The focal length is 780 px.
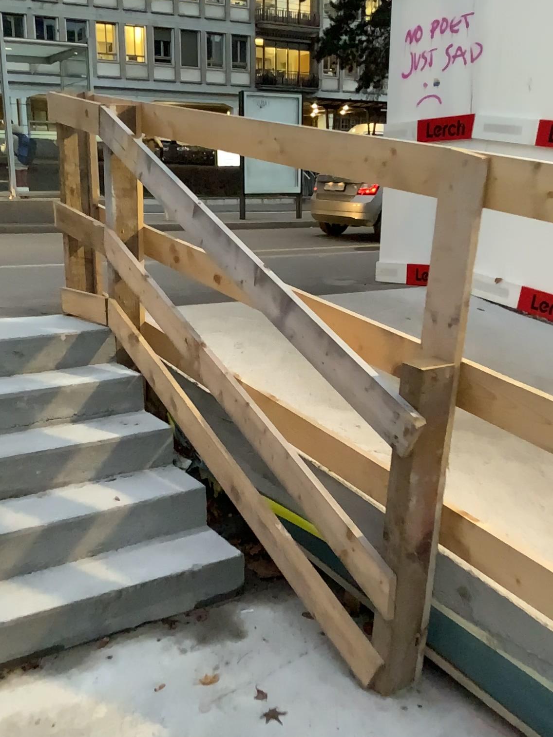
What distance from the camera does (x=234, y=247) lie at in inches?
102

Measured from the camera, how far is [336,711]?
86.5 inches

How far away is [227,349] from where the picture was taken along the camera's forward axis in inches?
144

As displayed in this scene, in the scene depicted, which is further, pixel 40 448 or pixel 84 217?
pixel 84 217

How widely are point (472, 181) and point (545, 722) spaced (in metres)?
1.37

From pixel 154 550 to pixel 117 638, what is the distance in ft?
1.24

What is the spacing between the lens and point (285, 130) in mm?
2567

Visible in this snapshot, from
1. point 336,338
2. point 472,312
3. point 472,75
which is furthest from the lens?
point 472,75

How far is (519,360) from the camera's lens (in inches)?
154

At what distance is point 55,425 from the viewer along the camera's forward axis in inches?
121

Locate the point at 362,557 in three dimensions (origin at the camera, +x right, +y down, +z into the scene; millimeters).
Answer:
(244, 536, 2193)

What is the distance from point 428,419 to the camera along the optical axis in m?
2.02

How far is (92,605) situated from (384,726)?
1.00m

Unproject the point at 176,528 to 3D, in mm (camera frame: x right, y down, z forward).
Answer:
(-388, 619, 2969)

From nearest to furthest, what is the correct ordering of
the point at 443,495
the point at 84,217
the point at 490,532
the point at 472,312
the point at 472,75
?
the point at 490,532 < the point at 443,495 < the point at 84,217 < the point at 472,312 < the point at 472,75

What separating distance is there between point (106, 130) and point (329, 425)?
1.54 metres

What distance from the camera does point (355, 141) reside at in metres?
2.29

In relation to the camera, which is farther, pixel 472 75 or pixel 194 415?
pixel 472 75

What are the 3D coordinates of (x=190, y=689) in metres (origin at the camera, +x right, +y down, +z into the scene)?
(-0.26, 0.96, 2.29)

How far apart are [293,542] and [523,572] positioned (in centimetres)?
87

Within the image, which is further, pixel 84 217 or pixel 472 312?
pixel 472 312

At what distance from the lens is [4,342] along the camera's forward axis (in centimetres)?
346

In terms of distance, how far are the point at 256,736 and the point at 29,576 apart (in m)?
0.99
